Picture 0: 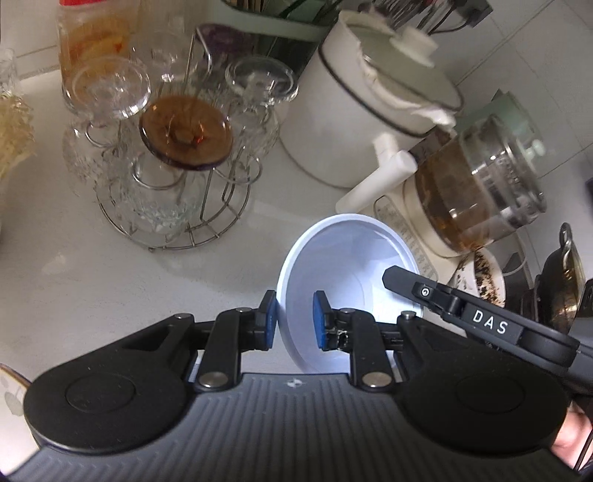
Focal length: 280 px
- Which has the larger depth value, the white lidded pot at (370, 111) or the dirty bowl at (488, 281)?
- the dirty bowl
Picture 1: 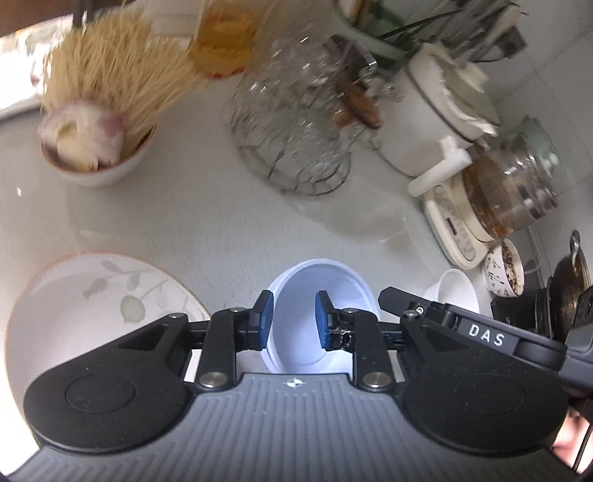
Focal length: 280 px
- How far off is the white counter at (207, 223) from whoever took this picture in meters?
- ~0.270 meters
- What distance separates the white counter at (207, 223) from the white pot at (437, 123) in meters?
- ~0.330 meters
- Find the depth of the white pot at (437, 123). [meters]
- ~0.335 meters
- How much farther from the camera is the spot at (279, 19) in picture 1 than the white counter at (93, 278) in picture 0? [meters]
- 0.110 meters
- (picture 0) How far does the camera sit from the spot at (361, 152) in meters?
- ~0.293 meters
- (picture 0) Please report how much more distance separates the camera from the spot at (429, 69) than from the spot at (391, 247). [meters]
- ~0.044 meters
